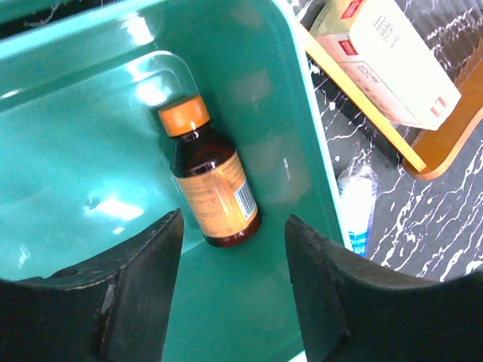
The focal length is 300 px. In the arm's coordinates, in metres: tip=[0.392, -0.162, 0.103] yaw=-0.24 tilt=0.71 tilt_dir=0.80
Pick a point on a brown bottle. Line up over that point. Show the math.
Brown bottle: pixel (207, 169)
Going straight down, the gripper lands at: (209, 199)
Offset right in the image ≈ -0.001 m
Offset up in the image ≈ 0.019 m
Image right, in the arm's axes = (cos(yaw), sin(yaw)) = (cos(-0.24), sin(-0.24)) = (0.971, -0.238)
Image up, in the arm's axes = (-sin(yaw), cos(yaw)) = (0.238, 0.971)
Move = offset right · image right + offset up · image up = -0.001 · (0.971, -0.238) + 0.019 · (0.238, 0.971) = (0.004, 0.019) m
Target = tip + move = (0.392, -0.162) + (0.004, 0.019) = (0.396, -0.143) m
Length of the move = √(0.004² + 0.019²) = 0.019 m
Lined up before moving (within 0.02 m)? 0.019 < 0.02, so yes
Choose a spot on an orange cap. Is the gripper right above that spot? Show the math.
Orange cap: pixel (185, 115)
Going straight down, the gripper lands at: (209, 199)
Offset right in the image ≈ -0.011 m
Offset up in the image ≈ 0.051 m
Image right, in the arm's axes = (cos(yaw), sin(yaw)) = (cos(-0.24), sin(-0.24)) = (0.971, -0.238)
Image up, in the arm's axes = (-sin(yaw), cos(yaw)) = (0.238, 0.971)
Move = offset right · image right + offset up · image up = -0.011 · (0.971, -0.238) + 0.051 · (0.238, 0.971) = (0.001, 0.052) m
Target = tip + move = (0.392, -0.162) + (0.001, 0.052) = (0.393, -0.110) m
Length of the move = √(0.001² + 0.052²) = 0.052 m
Lined up (within 0.02 m)? 0.052 ≥ 0.02, so no
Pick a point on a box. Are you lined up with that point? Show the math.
Box: pixel (367, 35)
Going straight down, the gripper lands at: (209, 199)
Offset right in the image ≈ 0.100 m
Offset up in the image ≈ 0.097 m
Image right, in the arm's axes = (cos(yaw), sin(yaw)) = (cos(-0.24), sin(-0.24)) = (0.971, -0.238)
Image up, in the arm's axes = (-sin(yaw), cos(yaw)) = (0.238, 0.971)
Move = offset right · image right + offset up · image up = 0.100 · (0.971, -0.238) + 0.097 · (0.238, 0.971) = (0.120, 0.070) m
Target = tip + move = (0.392, -0.162) + (0.120, 0.070) = (0.512, -0.092) m
Length of the move = √(0.120² + 0.070²) = 0.139 m
Lined up (within 0.02 m)? 0.139 ≥ 0.02, so no
